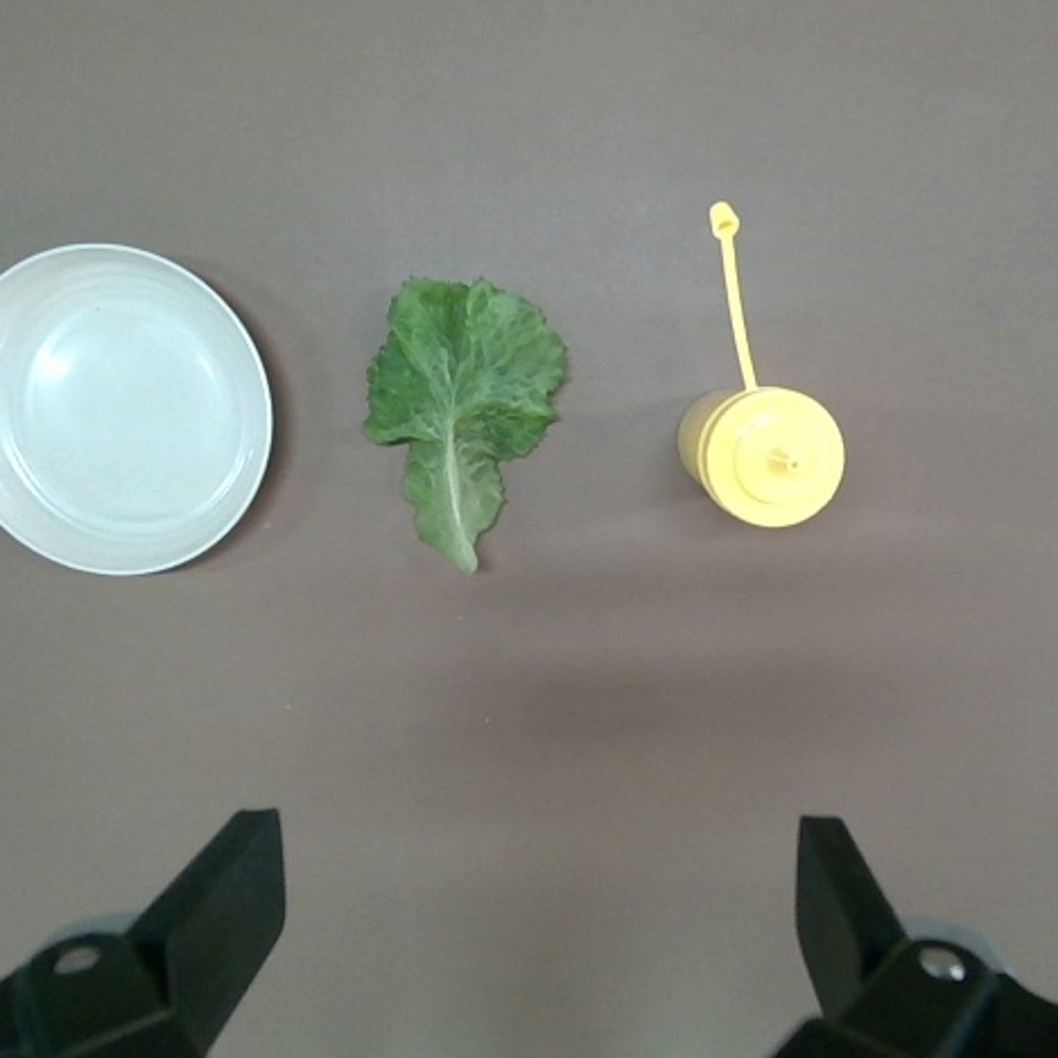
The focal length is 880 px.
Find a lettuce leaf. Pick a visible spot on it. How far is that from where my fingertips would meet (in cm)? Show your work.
Where the fingertips would meet: at (549, 837), depth ~ 16.4 cm
Lettuce leaf: at (469, 369), depth ~ 53.0 cm
Ahead = object depth - fingertip depth = 53.0 - 16.4 = 36.6 cm
Right of the fingertips ~ -7.3 cm
Down from the fingertips ~ -15.0 cm
Total distance = sqrt(ahead**2 + right**2 + down**2) = sqrt(36.6**2 + (-7.3)**2 + (-15.0)**2) = 40.2 cm
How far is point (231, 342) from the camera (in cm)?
52.7
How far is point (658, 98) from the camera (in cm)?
52.0
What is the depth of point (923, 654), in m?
0.568
